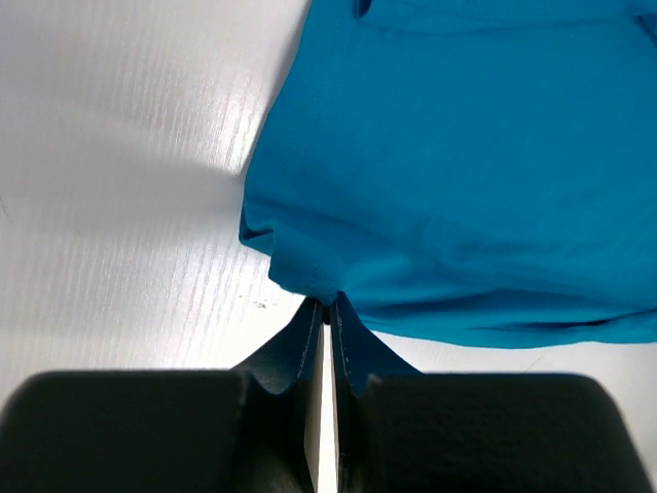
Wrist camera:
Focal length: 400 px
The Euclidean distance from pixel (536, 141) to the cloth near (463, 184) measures 47 millimeters.
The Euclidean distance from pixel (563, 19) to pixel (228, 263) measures 191 millimeters.
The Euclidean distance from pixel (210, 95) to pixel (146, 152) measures 32 millimeters.
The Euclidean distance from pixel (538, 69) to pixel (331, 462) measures 254 millimeters.
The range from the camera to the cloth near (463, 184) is 206 millimeters.
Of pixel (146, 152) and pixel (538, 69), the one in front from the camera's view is pixel (146, 152).
